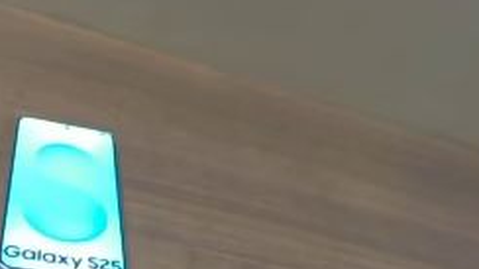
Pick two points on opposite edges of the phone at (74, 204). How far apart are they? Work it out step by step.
Real size ≈ 6.8 cm
Edge pixels: (6, 196), (121, 211)
Size in pixels = √((121 − 6)² + (211 − 196)²) = 116 px
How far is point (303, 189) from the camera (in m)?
0.485
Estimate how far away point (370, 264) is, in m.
0.430
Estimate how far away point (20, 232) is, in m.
0.340
